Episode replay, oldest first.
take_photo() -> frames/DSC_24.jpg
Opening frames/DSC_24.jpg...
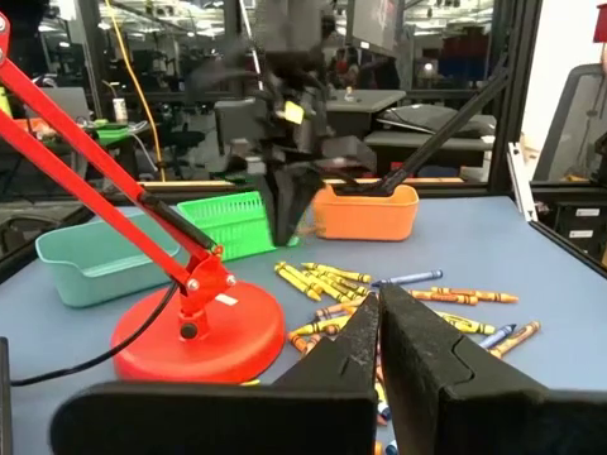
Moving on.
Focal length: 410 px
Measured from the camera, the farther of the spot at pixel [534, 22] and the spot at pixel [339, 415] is the spot at pixel [534, 22].
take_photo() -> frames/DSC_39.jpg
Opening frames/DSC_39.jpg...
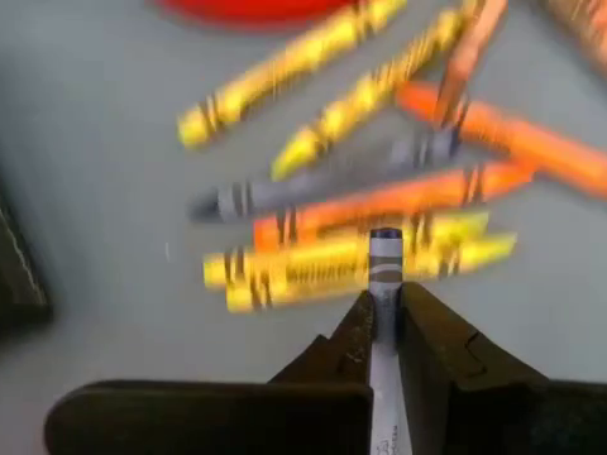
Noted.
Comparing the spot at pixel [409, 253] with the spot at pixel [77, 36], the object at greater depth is the spot at pixel [77, 36].
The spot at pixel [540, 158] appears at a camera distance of 12 cm.
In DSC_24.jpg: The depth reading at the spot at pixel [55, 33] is 302 cm.
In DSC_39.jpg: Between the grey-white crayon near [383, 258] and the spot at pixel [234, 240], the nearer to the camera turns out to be the grey-white crayon near [383, 258].
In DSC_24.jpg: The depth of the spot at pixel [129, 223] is 28 cm.
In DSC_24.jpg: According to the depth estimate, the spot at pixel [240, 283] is 42 cm from the camera.
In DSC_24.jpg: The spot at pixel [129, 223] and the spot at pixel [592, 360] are 39 cm apart.
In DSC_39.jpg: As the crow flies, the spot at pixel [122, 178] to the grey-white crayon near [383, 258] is 10 cm.
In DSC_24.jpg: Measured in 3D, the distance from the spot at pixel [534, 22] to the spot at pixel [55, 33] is 335 cm.
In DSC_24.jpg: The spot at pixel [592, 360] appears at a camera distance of 33 cm.
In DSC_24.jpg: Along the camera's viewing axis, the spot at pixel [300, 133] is 40 cm out.
